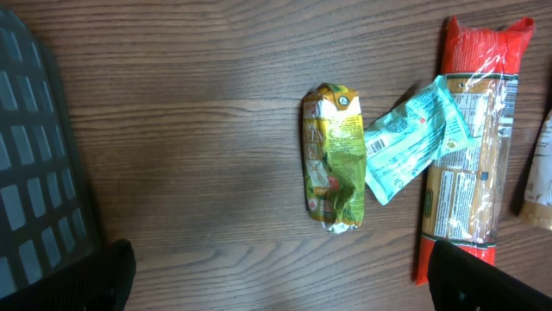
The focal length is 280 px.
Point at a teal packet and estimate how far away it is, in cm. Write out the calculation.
Pixel: (420, 132)
Opposite edges: (392, 110), (429, 164)
Size in the image = √((429 − 392)² + (164 − 110)²) = 65 px
Real size ≈ 6.9 cm
Distance = focal length × real size / size in the image = 280 × 6.9 / 65 = 29.7 cm
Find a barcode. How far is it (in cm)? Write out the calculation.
Pixel: (506, 119)
Opposite edges: (506, 121), (512, 80)
Size in the image = √((512 − 506)² + (121 − 80)²) = 41 px
Real size ≈ 4.2 cm
Distance = focal length × real size / size in the image = 280 × 4.2 / 41 = 28.7 cm
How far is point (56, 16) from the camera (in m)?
0.261
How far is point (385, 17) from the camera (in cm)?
30.2
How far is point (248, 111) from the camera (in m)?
0.296
